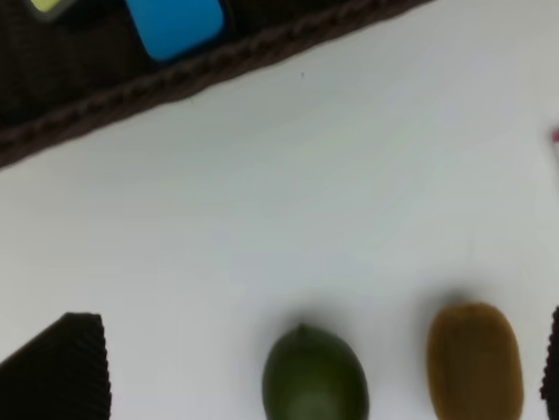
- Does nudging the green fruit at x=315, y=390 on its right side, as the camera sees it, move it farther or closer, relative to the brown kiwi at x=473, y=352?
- Farther
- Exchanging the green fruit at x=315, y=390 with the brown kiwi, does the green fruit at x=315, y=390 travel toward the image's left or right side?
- Right
